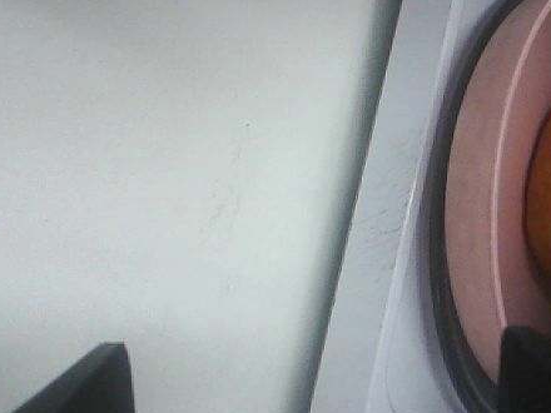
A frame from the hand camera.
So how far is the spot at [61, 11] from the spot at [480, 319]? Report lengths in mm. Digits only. 180
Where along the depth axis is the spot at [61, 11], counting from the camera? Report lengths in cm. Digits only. 20
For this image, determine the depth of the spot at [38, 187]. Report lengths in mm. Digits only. 194
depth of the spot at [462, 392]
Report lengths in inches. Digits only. 11
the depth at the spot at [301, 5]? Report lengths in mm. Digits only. 261
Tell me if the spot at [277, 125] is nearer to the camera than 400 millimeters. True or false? True.
